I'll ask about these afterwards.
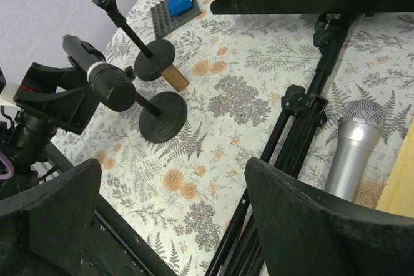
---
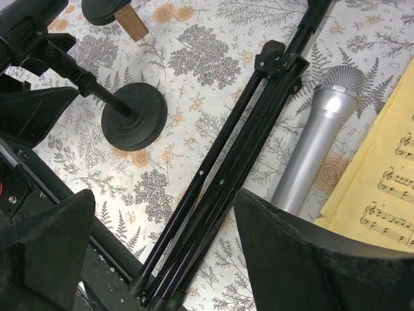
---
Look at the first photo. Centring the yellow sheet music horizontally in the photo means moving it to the left.
